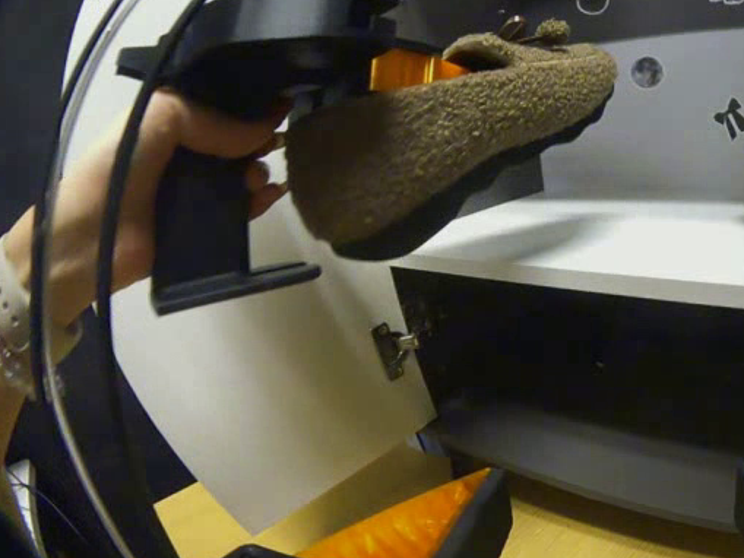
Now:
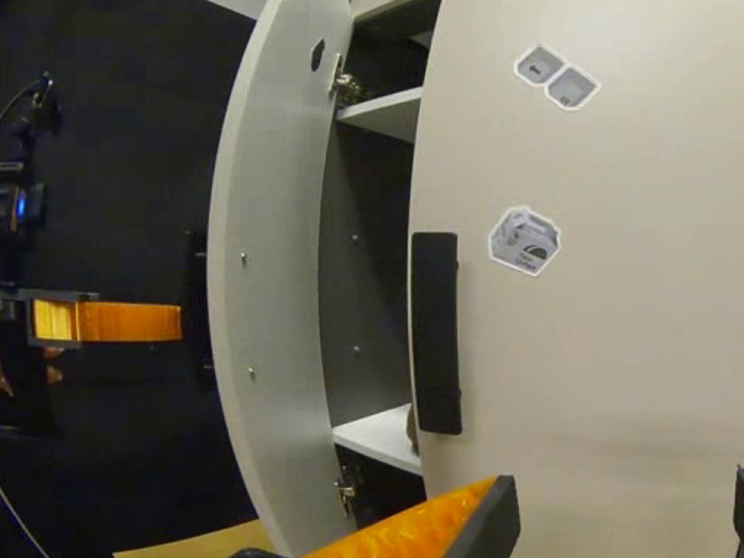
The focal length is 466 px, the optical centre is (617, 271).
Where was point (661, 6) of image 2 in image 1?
out of view
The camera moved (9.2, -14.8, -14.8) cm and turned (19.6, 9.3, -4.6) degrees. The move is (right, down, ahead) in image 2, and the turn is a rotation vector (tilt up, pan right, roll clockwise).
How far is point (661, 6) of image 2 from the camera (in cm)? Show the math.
Match in image 1: out of view, so can't triangulate
Depth by eye ≈ 31.5 cm
